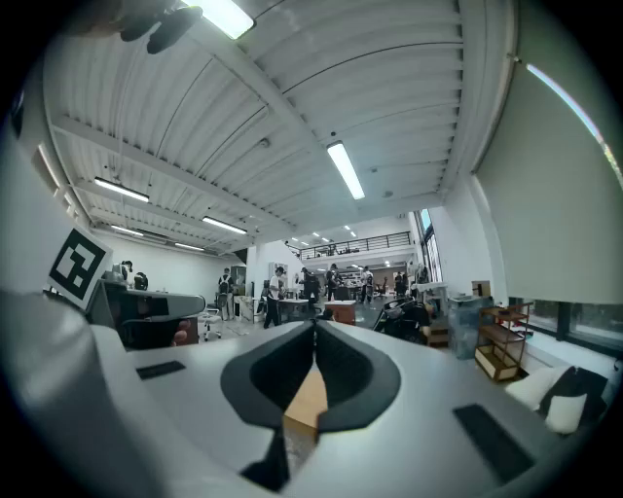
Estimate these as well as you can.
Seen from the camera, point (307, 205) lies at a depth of 3.15 metres.
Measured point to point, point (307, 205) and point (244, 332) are 3.31 metres apart.
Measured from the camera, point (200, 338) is 2.25 metres away.
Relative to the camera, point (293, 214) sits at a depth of 3.52 metres.
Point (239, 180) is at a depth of 2.19 metres.
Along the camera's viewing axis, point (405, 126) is 1.30 metres out.
